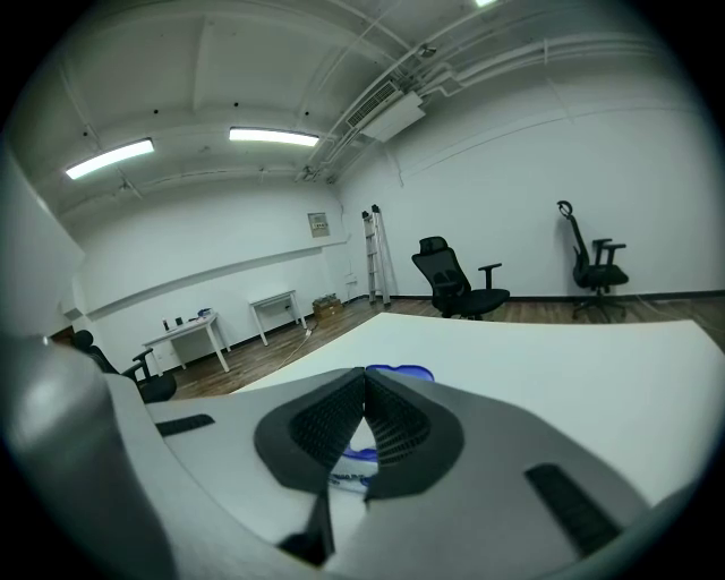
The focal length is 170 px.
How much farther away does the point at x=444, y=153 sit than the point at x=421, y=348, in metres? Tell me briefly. I'd say 1.55 metres.
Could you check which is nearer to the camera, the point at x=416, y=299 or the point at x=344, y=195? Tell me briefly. the point at x=416, y=299
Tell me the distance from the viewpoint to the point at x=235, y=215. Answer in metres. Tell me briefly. Looks like 2.48 metres.
